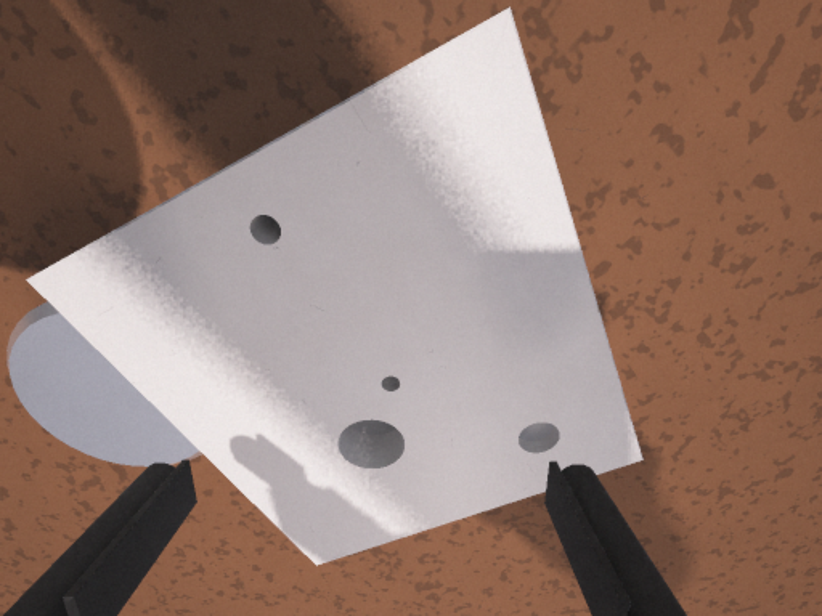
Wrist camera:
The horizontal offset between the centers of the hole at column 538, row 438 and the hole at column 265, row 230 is 0.092 m.
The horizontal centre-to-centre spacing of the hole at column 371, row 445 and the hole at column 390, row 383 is 0.023 m.
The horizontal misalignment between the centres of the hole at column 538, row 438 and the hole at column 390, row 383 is 0.047 m.
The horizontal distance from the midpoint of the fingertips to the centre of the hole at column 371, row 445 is 0.012 m.
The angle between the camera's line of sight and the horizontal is 63 degrees.
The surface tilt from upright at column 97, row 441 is 90 degrees.
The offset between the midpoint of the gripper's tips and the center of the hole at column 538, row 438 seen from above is 0.048 m.
